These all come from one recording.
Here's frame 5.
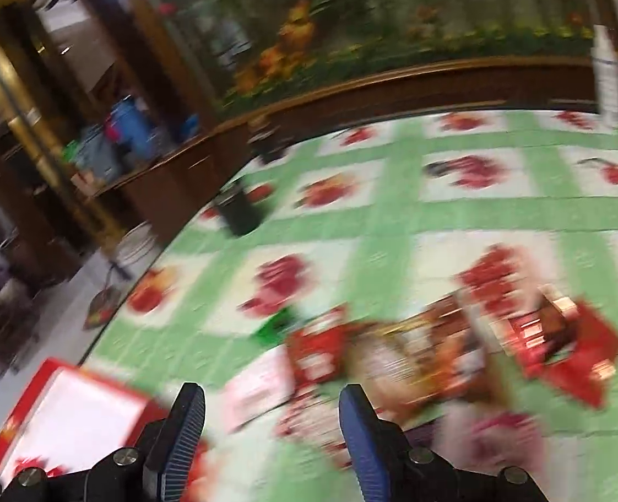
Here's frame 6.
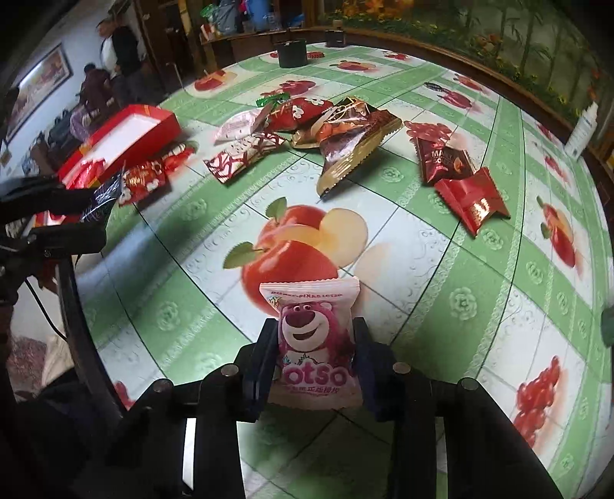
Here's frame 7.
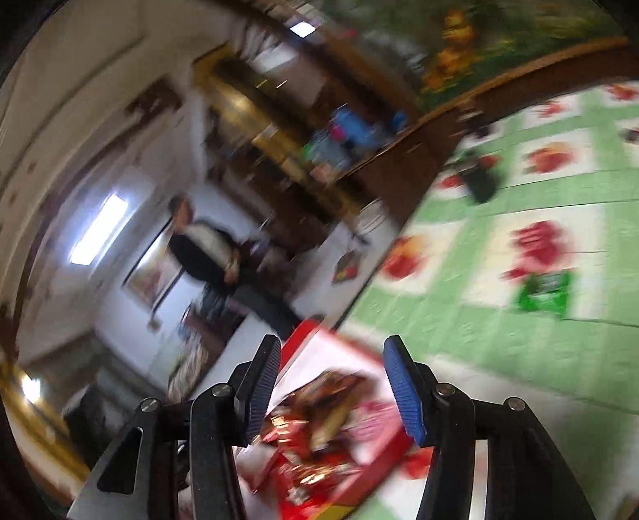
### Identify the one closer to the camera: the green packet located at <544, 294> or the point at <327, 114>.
the green packet located at <544, 294>

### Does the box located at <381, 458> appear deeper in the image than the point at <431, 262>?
nope

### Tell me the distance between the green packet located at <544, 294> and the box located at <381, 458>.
approx. 18.9 cm

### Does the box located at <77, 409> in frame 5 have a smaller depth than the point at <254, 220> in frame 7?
yep

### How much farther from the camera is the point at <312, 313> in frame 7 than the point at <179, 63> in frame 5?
117.0 cm

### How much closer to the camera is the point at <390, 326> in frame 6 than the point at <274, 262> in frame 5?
25.8 cm

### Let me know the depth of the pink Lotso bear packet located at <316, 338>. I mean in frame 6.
approx. 10.4 cm

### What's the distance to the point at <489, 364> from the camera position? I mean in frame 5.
approx. 16.6 cm

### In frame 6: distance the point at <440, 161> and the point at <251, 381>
approx. 20.2 cm

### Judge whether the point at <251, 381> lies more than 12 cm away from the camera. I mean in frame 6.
nope

